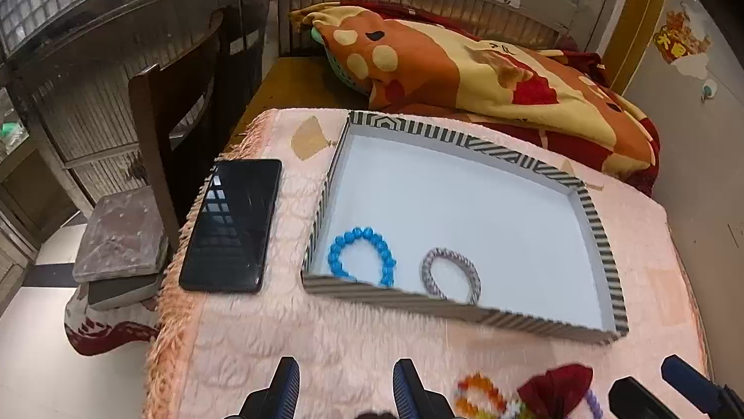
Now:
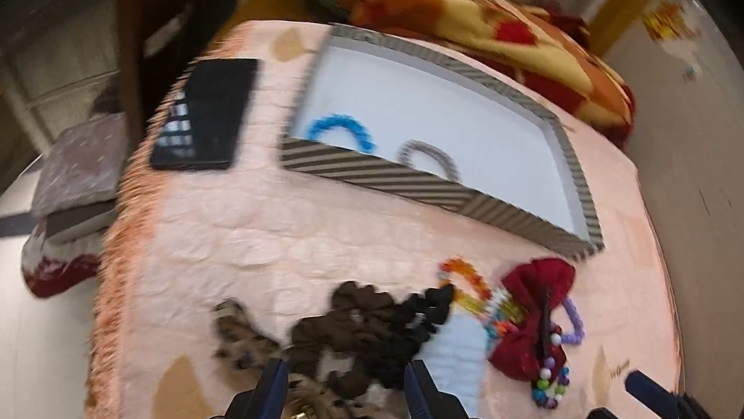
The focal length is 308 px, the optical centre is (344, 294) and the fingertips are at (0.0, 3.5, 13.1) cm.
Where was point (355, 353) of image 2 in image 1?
out of view
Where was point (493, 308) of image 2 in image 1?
out of view
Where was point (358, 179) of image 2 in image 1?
[378, 303]
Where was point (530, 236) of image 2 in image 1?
[552, 334]
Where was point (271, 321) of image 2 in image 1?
out of view
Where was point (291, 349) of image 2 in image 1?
out of view
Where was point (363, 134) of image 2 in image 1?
[384, 250]
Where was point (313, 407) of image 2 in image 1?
out of view
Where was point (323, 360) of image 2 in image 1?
out of view
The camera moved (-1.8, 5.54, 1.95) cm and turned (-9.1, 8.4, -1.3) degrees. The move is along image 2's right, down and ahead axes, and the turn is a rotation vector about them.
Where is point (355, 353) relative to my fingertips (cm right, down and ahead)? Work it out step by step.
Match in image 1: out of view, so can't triangulate
Depth by eye ~ 17.0 cm
Right of the camera = (x - centre x) * depth / focal length = (355 - 344) * 17.0 / 308 = 0.6 cm
Down from the camera = (y - centre y) * depth / focal length = (353 - 294) * 17.0 / 308 = 3.3 cm
From the fingertips = (right, down, depth) - fingertips = (0.6, 3.3, 17.0) - (0.0, 3.5, 13.1) = (0.6, -0.2, 3.9) cm
Would closing now pinch that exact spot? no
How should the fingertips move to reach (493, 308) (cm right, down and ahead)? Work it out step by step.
Match in image 1: out of view, so can't triangulate
Depth by eye ~ 20.7 cm
Right of the camera ~ 10.9 cm
Down from the camera ~ 1.0 cm
From the fingertips = (right, down, depth) - fingertips = (10.9, 1.0, 20.7) - (0.0, 3.5, 13.1) = (10.9, -2.5, 7.6) cm
Would closing now pinch that exact spot? no
